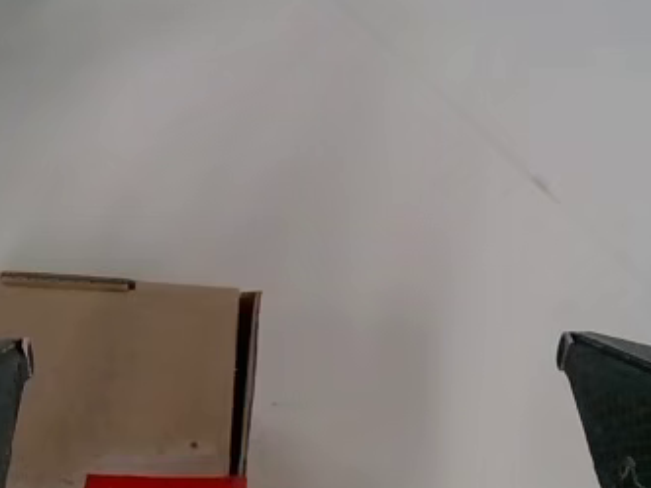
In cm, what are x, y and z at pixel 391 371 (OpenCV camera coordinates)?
(2.1, 4.2, 25.5)

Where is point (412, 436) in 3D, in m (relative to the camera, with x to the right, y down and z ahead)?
(0.026, 0.058, 0.234)

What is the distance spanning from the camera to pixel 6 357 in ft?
0.308

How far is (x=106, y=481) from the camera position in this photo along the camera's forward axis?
148 millimetres

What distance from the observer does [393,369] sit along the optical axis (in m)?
0.256

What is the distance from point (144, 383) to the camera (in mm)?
166

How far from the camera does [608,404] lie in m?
0.092

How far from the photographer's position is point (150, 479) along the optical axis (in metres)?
0.149

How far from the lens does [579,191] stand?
34.0 cm

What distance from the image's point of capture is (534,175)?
1.130 feet

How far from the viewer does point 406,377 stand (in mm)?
253

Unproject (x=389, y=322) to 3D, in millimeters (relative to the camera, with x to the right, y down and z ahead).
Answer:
(22, 28, 273)
